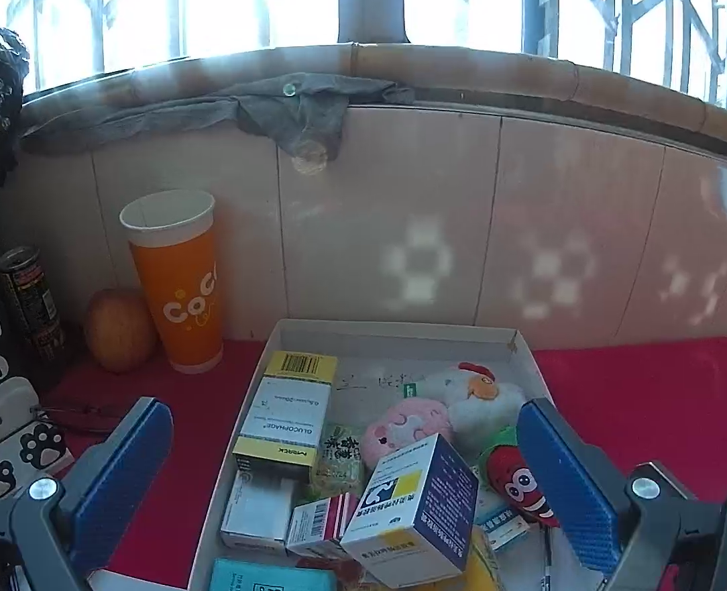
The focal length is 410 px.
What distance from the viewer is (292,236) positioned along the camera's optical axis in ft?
1.260

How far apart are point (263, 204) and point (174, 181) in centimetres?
9.2

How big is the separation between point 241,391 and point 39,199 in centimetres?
31.7

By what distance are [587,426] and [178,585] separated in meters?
0.373

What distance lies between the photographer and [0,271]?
293 mm

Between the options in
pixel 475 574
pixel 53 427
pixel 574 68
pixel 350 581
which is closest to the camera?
pixel 475 574

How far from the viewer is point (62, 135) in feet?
1.026

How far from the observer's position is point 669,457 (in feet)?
0.971

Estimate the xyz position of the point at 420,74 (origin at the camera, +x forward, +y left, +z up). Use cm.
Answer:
(33.5, -5.4, 20.0)

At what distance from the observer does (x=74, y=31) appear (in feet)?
1.354

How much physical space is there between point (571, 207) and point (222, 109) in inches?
13.42

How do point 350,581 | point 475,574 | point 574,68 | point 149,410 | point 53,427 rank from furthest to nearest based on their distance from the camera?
point 574,68, point 53,427, point 350,581, point 475,574, point 149,410

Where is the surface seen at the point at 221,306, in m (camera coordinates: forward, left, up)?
(0.422, 0.151, -0.012)

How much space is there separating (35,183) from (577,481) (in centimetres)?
51.5

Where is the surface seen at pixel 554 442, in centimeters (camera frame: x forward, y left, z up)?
(8.7, -4.6, -3.5)

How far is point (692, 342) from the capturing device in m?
0.446

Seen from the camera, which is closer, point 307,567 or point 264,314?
point 307,567

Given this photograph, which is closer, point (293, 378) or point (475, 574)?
point (475, 574)

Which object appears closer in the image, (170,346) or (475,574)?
(475,574)

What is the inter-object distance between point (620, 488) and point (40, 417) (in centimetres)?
42.4

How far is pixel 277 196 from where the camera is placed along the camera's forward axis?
364 mm

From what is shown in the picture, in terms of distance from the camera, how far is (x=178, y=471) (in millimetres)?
291

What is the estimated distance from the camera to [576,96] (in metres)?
0.340
